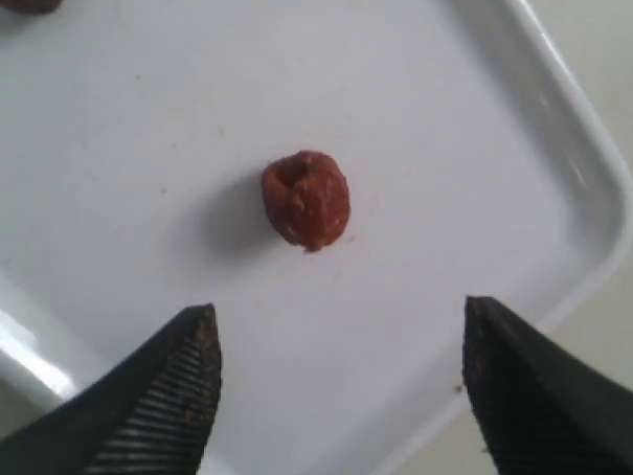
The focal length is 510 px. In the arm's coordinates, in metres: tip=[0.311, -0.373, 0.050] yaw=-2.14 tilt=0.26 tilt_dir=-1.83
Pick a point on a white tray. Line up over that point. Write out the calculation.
White tray: at (150, 96)
Where the gripper would land: (296, 252)
Error right in the image ≈ -0.041 m
Error up in the image ≈ 0.051 m
Image right, in the arm's axes = (cos(yaw), sin(yaw)) = (cos(-2.14), sin(-2.14)) = (-0.539, -0.842)
Image up, in the arm's axes = (-sin(yaw), cos(yaw)) = (0.842, -0.539)
Move = error right × image right + error up × image up = -0.041 × (-0.539, -0.842) + 0.051 × (0.842, -0.539) = (0.065, 0.007) m
New position = tip + move = (0.311, -0.373) + (0.065, 0.007) = (0.376, -0.366) m
Distance to move = √(0.065² + 0.007²) = 0.065 m
Lined up already (within 0.02 m)? 0.065 ≥ 0.02, so no
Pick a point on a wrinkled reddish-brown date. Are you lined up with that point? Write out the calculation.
Wrinkled reddish-brown date: at (306, 188)
Where the gripper would land: (296, 252)
Error right in the image ≈ -0.001 m
Error up in the image ≈ 0.027 m
Image right, in the arm's axes = (cos(yaw), sin(yaw)) = (cos(-2.14), sin(-2.14)) = (-0.539, -0.842)
Image up, in the arm's axes = (-sin(yaw), cos(yaw)) = (0.842, -0.539)
Move = error right × image right + error up × image up = -0.001 × (-0.539, -0.842) + 0.027 × (0.842, -0.539) = (0.023, -0.014) m
New position = tip + move = (0.311, -0.373) + (0.023, -0.014) = (0.334, -0.387) m
Distance to move = √(0.023² + (-0.014)²) = 0.027 m
Lined up (within 0.02 m)? 0.027 ≥ 0.02, so no
